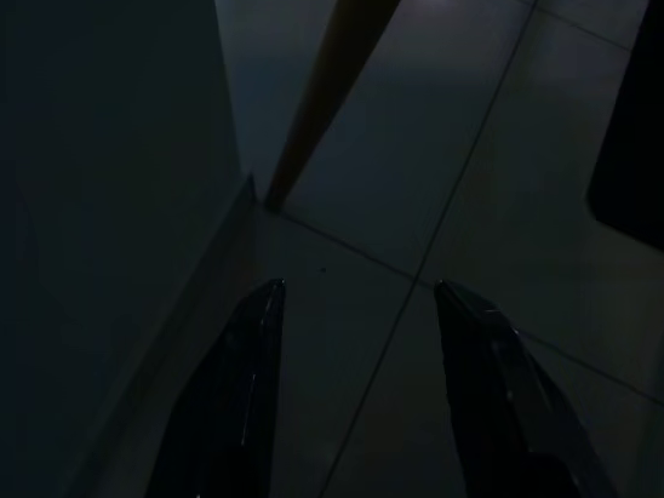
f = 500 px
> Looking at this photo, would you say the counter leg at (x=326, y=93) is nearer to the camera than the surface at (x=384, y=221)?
yes
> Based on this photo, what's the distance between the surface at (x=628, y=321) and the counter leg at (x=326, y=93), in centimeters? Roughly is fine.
64cm
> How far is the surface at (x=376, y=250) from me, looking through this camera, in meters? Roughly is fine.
0.78m
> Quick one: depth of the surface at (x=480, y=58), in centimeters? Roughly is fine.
89cm
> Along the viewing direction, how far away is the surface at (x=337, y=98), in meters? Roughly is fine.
0.51m
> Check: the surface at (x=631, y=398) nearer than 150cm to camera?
yes
